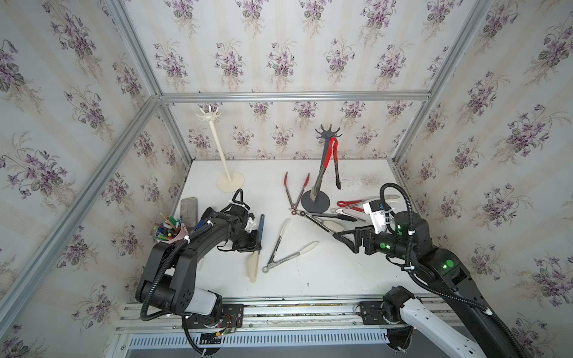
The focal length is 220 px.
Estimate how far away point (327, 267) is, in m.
0.864
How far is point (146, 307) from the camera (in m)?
0.382
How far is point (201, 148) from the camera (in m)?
1.200
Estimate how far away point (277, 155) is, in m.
1.254
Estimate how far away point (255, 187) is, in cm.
110.7
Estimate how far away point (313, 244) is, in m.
0.891
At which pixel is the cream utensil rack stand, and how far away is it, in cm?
(228, 181), 112.1 cm
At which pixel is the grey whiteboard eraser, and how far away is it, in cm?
(188, 206), 99.6 cm
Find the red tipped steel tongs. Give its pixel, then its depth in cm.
(293, 205), 102.5 cm
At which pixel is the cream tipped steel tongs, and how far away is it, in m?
(271, 263), 0.848 m
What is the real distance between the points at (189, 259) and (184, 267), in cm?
1.8
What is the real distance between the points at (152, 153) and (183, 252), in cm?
66.3
